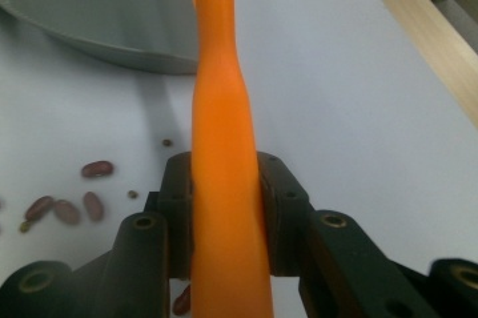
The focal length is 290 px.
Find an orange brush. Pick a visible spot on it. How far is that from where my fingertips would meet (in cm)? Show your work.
Where the fingertips would meet: pixel (219, 175), depth ~ 11.2 cm
Orange brush: pixel (225, 200), depth ~ 8.1 cm
Forward = object depth - fingertip depth = 8.1 - 11.2 = -3.1 cm
Right of the fingertips ~ -0.1 cm
Down from the fingertips ~ 0.5 cm
Distance = sqrt(forward**2 + right**2 + down**2) = sqrt((-3.1)**2 + (-0.1)**2 + 0.5**2) = 3.1 cm
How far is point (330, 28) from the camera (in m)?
0.240
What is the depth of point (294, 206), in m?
0.074
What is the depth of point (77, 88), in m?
0.177
